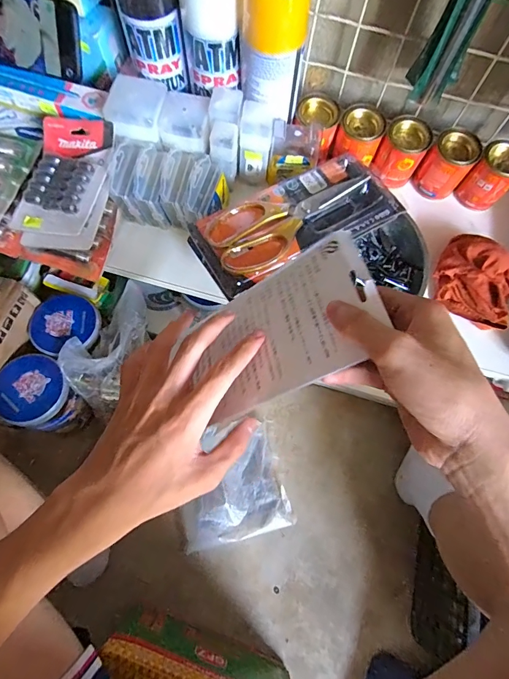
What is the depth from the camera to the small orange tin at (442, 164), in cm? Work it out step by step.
Edge pixels: (471, 133), (420, 195)
True size parallel to the image plane ≈ 10.2 cm
Size in the image = √((471 − 420)² + (195 − 133)²) = 80 px
Focal length ≈ 370 px
Depth = focal length × true size ÷ size in the image = 370 × 10.2 ÷ 80 = 47.2 cm
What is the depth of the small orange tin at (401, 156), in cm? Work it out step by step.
Edge pixels: (420, 119), (384, 185)
True size parallel to the image plane ≈ 9.6 cm
Size in the image = √((420 − 384)² + (185 − 119)²) = 75 px
Depth = focal length × true size ÷ size in the image = 370 × 9.6 ÷ 75 = 47.4 cm
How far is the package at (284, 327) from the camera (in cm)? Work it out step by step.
Edge pixels: (192, 375), (375, 284)
True size parallel to the image plane ≈ 16.5 cm
Size in the image = √((375 − 192)² + (375 − 284)²) = 204 px
Depth = focal length × true size ÷ size in the image = 370 × 16.5 ÷ 204 = 29.9 cm
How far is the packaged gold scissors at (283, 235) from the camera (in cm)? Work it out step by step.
Edge pixels: (202, 264), (378, 180)
True size parallel to the image plane ≈ 22.1 cm
Size in the image = √((378 − 202)² + (264 − 180)²) = 195 px
Depth = focal length × true size ÷ size in the image = 370 × 22.1 ÷ 195 = 41.9 cm
